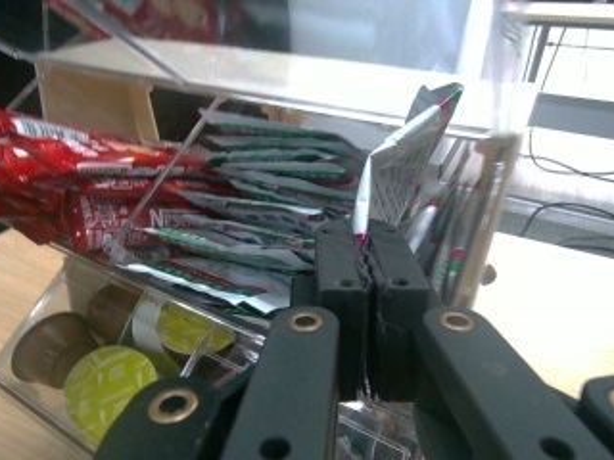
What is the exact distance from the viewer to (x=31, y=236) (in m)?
0.174

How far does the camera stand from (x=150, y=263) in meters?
0.177

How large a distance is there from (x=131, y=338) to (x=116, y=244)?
145 millimetres

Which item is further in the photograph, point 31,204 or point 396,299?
point 31,204

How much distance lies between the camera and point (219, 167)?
0.202 meters

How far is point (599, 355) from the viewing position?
0.356 metres

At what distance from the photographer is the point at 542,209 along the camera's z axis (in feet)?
5.705

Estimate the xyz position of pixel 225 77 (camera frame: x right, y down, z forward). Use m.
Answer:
(-0.038, -0.071, 0.196)

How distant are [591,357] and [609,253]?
1.445m

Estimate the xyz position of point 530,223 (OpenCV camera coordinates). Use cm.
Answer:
(91.3, -2.7, 167.0)

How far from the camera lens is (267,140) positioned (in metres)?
0.185

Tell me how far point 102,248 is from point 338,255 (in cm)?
11.7

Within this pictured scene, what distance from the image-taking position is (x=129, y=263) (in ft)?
0.568

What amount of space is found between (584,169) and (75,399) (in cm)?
230.1

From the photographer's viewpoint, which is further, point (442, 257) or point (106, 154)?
point (106, 154)

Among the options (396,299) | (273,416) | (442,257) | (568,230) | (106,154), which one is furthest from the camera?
(568,230)

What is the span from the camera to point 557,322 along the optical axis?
38.8 cm
